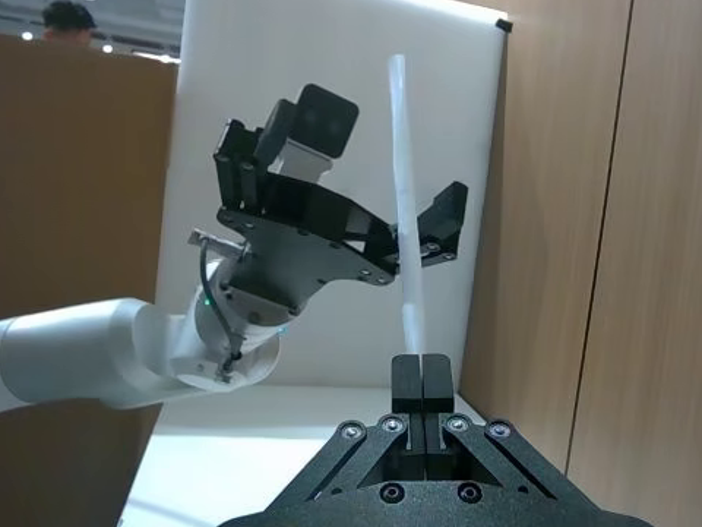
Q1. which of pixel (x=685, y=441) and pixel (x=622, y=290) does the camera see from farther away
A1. pixel (x=622, y=290)

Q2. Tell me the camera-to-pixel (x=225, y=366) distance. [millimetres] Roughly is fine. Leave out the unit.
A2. 392

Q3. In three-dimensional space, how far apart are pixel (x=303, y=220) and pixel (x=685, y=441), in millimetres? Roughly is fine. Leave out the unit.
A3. 468

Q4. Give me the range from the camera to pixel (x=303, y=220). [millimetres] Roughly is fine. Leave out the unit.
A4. 254

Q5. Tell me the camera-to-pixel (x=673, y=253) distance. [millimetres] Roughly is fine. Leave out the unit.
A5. 546

